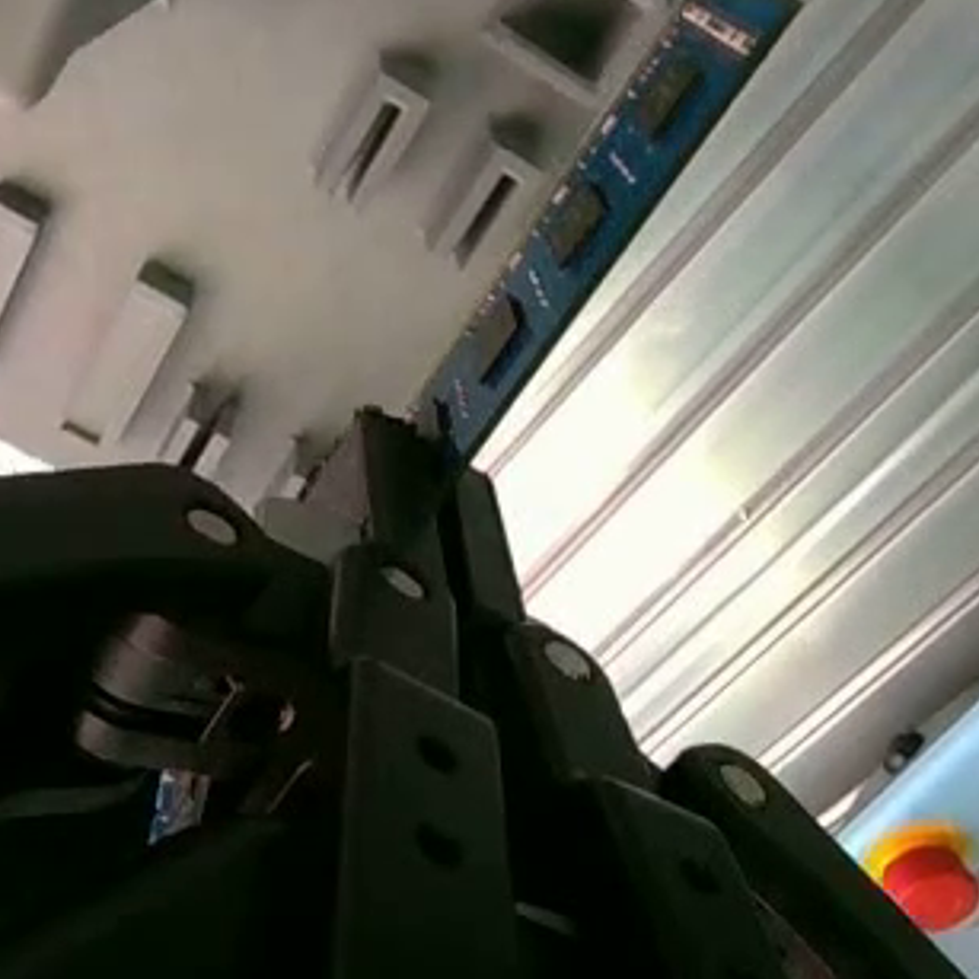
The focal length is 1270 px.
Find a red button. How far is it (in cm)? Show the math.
Position in the image: (929, 881)
Edge pixels: (903, 855), (968, 920)
Apparent span = sqrt((968 - 903)**2 + (920 - 855)**2) = 92 px
Physical span ~ 3.0 cm
Distance = focal length * physical span / apparent span = 1270 * 3.0 / 92 = 41.4 cm
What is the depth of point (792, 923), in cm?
11.5
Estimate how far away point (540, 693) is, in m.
0.12
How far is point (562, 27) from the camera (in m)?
0.32
